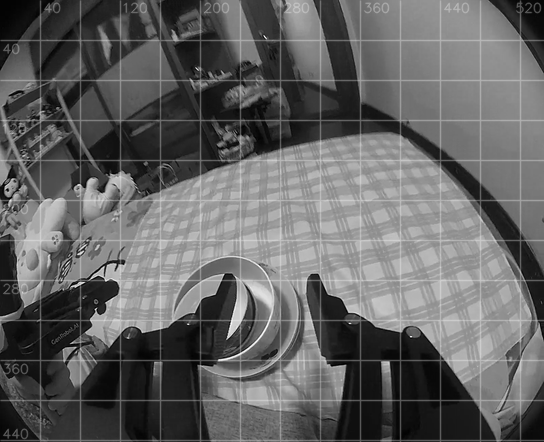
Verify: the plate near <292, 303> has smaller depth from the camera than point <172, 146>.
yes
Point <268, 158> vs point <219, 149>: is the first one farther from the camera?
no
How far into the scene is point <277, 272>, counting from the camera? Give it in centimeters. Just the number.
30.7
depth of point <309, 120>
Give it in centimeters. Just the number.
198.8
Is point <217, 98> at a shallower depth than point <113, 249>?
no
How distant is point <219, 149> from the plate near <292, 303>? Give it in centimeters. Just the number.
144.1
